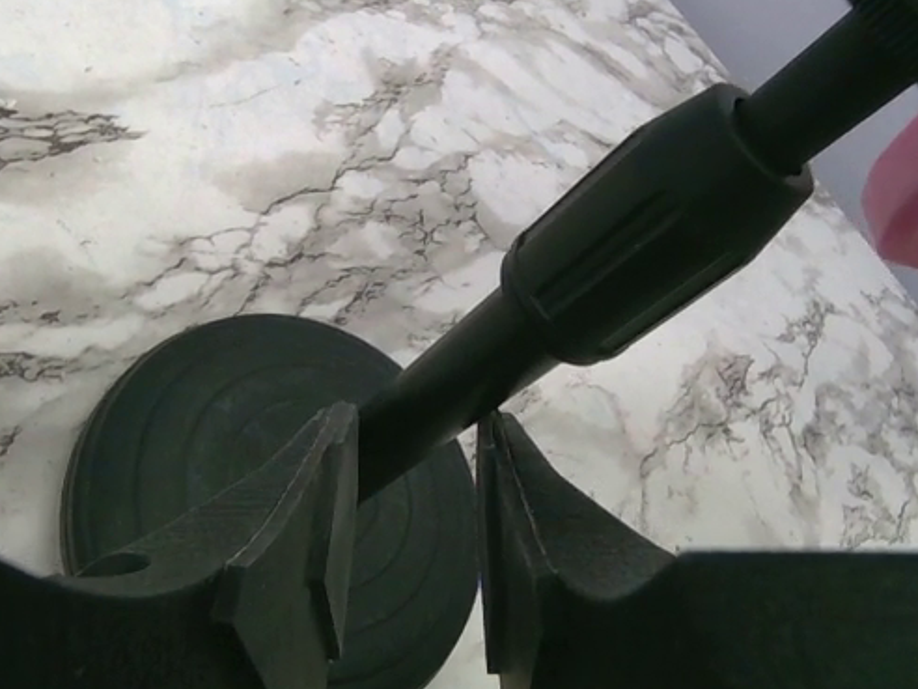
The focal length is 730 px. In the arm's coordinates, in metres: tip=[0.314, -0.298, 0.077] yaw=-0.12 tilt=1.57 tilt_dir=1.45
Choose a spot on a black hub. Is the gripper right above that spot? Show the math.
Black hub: at (204, 409)
Spot straight below the gripper: (415, 428)
Error right in the picture ≈ -0.031 m
Error up in the picture ≈ 0.025 m
Picture right, in the arm's axes = (cos(yaw), sin(yaw)) = (cos(-0.12), sin(-0.12)) = (0.993, -0.120)
Picture up, in the arm's axes = (-sin(yaw), cos(yaw)) = (0.120, 0.993)
Move = error right × picture right + error up × picture up = -0.031 × (0.993, -0.120) + 0.025 × (0.120, 0.993) = (-0.028, 0.029) m
Goal = tip + move = (0.314, -0.298) + (-0.028, 0.029) = (0.286, -0.269) m
Length of the move = √((-0.028)² + 0.029²) = 0.040 m
Lined up (within 0.02 m)? 0.040 ≥ 0.02, so no
